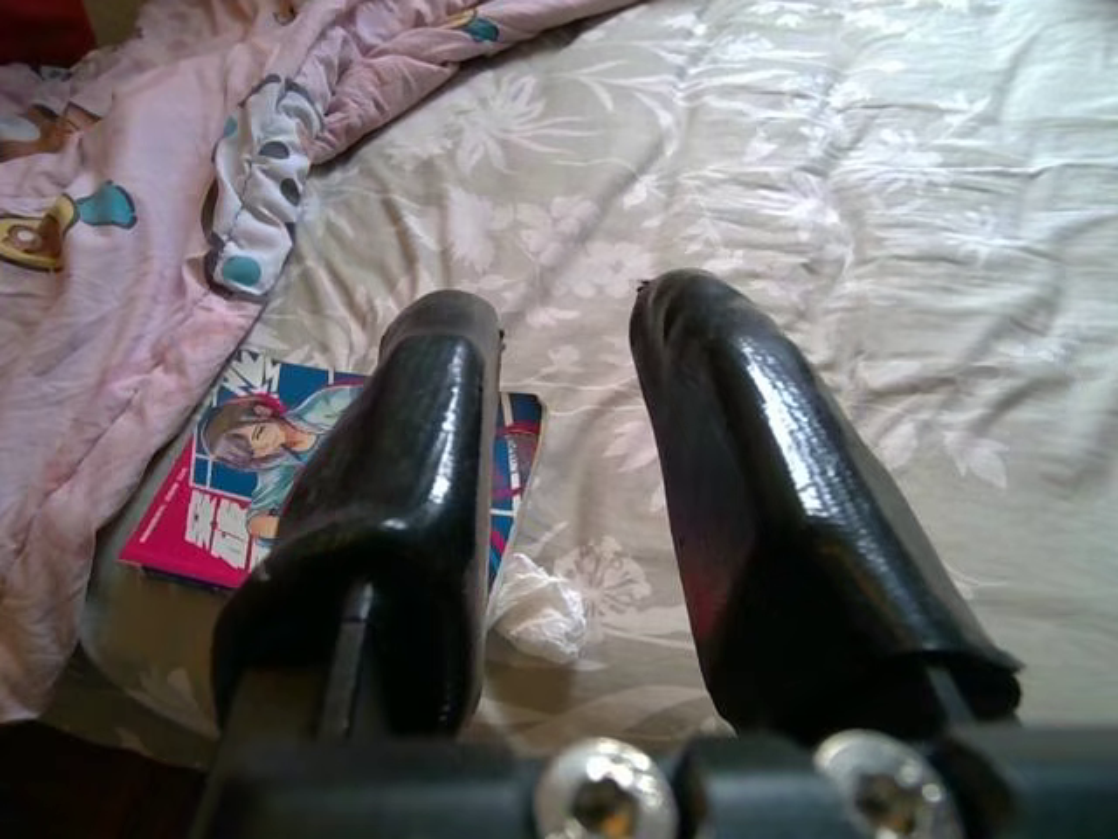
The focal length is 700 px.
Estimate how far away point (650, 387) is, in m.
0.09
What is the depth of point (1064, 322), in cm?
46.5
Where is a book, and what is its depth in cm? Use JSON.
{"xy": [247, 474], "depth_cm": 41.5}
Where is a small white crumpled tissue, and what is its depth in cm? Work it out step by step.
Pixel: (533, 610)
Edge pixels: (517, 647), (558, 578)
Apparent size = √((558 − 517)² + (647 − 578)²) = 80 px
Physical size ≈ 4.0 cm
Distance = focal length × physical size ÷ apparent size = 700 × 4.0 ÷ 80 = 35.0 cm
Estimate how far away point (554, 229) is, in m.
0.56
